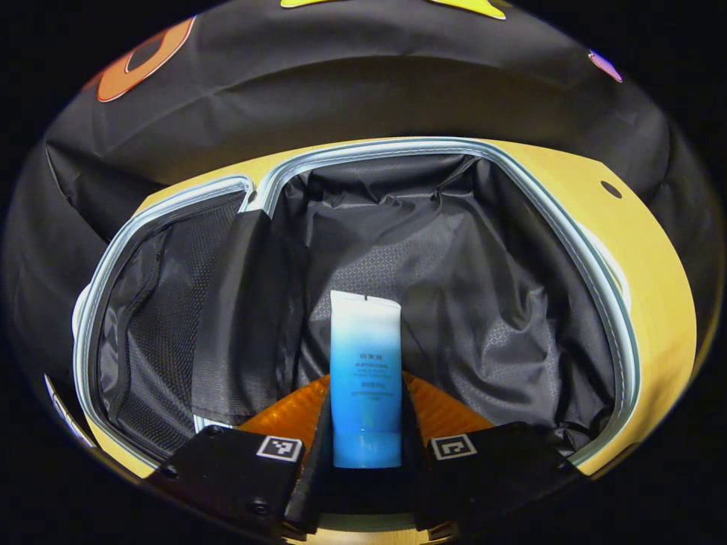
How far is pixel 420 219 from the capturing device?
213 mm

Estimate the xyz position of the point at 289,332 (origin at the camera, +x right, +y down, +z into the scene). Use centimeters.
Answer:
(-4.9, 4.5, 14.9)

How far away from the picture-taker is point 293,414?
89mm

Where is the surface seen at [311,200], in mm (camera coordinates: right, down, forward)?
(-52, -82, 226)

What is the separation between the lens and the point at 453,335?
154 mm

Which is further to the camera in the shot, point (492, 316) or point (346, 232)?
point (346, 232)

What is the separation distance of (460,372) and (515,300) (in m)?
0.07

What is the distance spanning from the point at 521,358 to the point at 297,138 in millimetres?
434

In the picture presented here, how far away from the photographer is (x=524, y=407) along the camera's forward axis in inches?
4.43

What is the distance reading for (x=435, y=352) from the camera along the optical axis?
0.15 metres

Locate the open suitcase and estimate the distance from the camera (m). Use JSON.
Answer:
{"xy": [357, 155], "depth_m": 0.200}

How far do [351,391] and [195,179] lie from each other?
0.49 m

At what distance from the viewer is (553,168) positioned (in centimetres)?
27.4

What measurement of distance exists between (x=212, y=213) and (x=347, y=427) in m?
0.23

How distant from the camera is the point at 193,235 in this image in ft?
0.61

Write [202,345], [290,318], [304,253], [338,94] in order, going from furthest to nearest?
[338,94], [304,253], [290,318], [202,345]

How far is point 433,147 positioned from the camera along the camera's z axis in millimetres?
196

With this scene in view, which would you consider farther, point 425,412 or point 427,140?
point 427,140

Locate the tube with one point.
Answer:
(366, 378)
